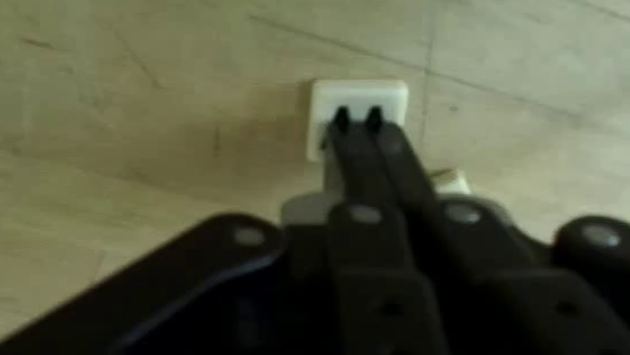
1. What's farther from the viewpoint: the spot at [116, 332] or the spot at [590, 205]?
The spot at [590, 205].
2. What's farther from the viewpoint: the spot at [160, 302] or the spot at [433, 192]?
The spot at [433, 192].
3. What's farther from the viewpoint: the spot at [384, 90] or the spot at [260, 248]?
The spot at [384, 90].
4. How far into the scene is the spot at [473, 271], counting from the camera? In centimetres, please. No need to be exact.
12 cm.
